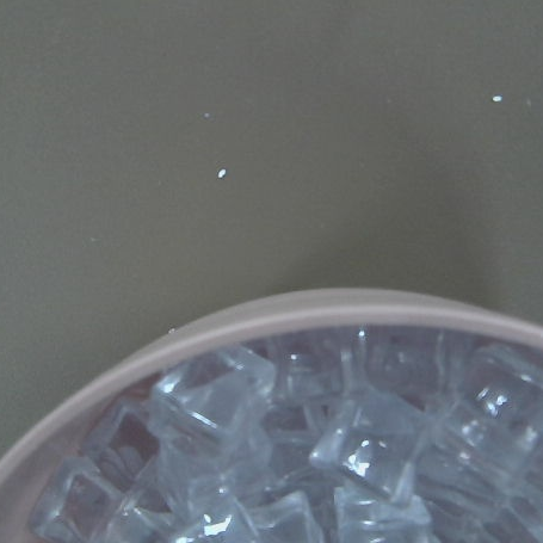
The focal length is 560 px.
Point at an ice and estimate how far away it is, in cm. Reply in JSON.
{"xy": [369, 444], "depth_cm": 16.1}
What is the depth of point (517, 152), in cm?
18.9
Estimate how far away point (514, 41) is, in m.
0.180
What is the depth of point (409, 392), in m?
0.161
